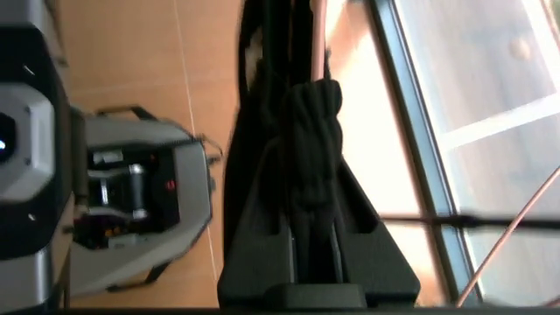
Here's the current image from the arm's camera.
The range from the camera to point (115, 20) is 1.27 m.
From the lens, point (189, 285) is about 1.17 m away.
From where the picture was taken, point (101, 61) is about 1.23 m away.
